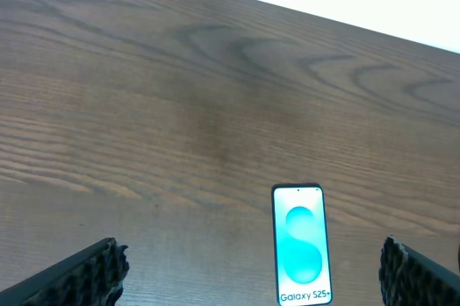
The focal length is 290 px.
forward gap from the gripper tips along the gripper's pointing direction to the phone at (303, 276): 8in.
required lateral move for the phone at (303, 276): Right.
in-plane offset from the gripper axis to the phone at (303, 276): Right 2in, then down 9in.
